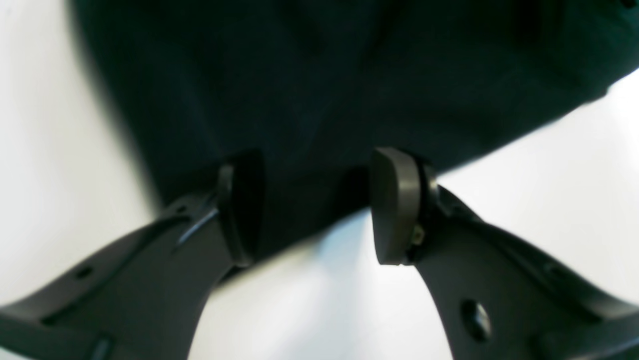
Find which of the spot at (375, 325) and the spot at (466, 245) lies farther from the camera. the spot at (375, 325)
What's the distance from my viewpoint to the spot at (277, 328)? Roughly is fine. around 11 centimetres
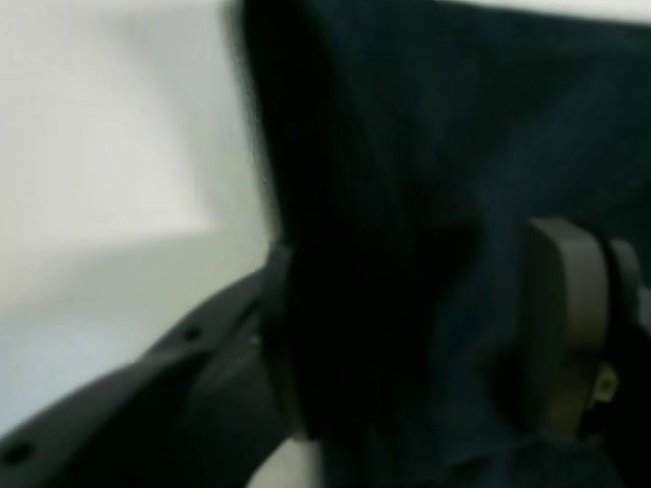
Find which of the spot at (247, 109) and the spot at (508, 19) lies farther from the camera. the spot at (247, 109)
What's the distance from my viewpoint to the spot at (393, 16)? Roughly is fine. around 13 centimetres
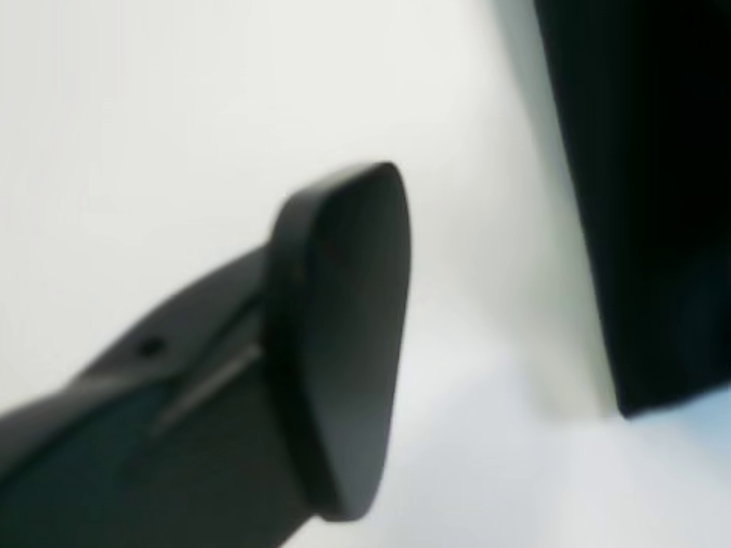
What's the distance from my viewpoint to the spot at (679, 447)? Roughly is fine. around 16 centimetres
